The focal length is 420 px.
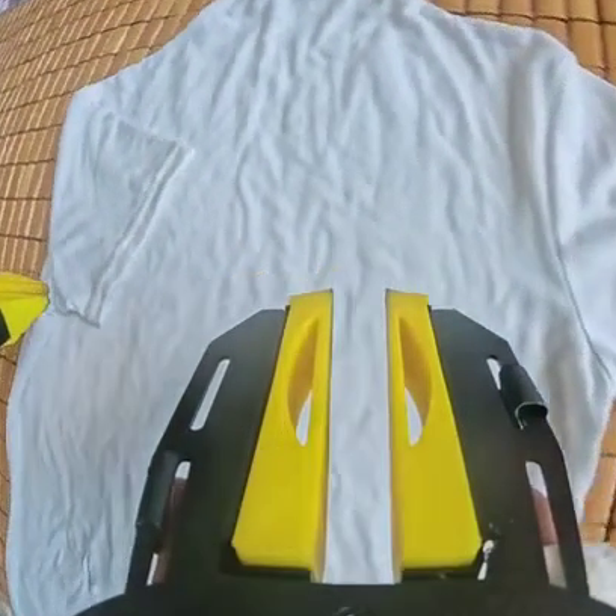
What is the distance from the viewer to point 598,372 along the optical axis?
0.20 m

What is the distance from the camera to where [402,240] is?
0.25 metres

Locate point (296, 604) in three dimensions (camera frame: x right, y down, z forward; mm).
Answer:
(-2, 39, 48)

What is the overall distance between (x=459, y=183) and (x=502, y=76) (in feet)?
0.27

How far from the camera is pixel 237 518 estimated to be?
0.212 ft

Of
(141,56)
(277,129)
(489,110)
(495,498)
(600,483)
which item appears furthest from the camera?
(141,56)

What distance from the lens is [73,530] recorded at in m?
0.33

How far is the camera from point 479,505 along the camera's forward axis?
0.06 meters

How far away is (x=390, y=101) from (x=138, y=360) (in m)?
0.26

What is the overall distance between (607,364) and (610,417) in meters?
0.03

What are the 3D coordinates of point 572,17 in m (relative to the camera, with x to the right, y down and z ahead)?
(0.182, -0.207, 0.217)

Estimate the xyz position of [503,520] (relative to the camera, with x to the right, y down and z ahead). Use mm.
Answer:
(31, 35, 59)

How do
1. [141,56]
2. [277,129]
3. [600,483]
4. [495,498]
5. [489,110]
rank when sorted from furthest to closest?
[141,56] → [277,129] → [489,110] → [600,483] → [495,498]

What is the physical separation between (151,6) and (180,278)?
0.33 m

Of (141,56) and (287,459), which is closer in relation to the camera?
(287,459)

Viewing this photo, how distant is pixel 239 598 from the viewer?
0.05 m

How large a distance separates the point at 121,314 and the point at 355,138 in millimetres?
224

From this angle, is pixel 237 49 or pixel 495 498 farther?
pixel 237 49

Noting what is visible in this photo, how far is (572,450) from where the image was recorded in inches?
7.75

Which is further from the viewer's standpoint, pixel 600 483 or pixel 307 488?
pixel 600 483

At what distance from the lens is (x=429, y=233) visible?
246 mm

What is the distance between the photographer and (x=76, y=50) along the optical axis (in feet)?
1.39

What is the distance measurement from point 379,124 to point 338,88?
0.150 ft
